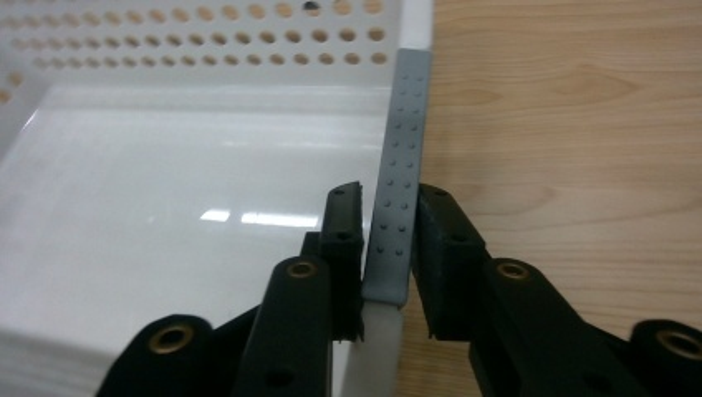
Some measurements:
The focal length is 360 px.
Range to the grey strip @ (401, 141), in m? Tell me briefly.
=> The camera is separated from the grey strip @ (401, 141) by 0.097 metres.
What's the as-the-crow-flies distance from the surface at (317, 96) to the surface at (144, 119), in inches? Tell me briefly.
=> The Euclidean distance from the surface at (317, 96) to the surface at (144, 119) measures 4.5 inches.
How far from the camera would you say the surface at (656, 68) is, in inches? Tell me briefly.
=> Measured from the camera, the surface at (656, 68) is 7.5 inches away.
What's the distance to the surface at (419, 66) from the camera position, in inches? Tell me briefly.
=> In this image, the depth of the surface at (419, 66) is roughly 4.5 inches.
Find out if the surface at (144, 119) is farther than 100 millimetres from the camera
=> Yes
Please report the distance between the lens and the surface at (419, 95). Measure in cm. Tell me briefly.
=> The surface at (419, 95) appears at a camera distance of 10.5 centimetres.
